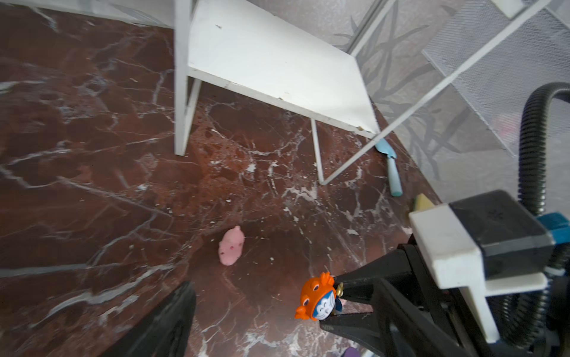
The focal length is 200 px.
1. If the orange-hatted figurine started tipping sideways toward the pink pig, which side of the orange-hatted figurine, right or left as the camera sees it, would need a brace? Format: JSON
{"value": "left"}
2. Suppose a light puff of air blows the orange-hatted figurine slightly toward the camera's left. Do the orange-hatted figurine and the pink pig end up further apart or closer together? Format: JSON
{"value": "closer together"}
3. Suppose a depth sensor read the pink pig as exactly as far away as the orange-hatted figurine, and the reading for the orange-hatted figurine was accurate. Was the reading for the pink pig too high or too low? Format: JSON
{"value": "too low"}
